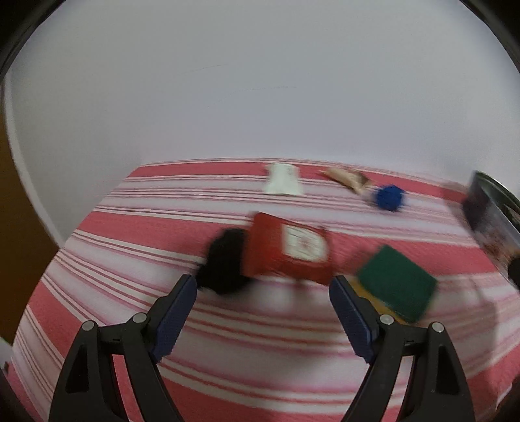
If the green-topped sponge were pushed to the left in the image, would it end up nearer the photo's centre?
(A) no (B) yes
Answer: B
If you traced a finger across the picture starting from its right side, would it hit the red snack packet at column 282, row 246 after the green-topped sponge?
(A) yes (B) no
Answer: A
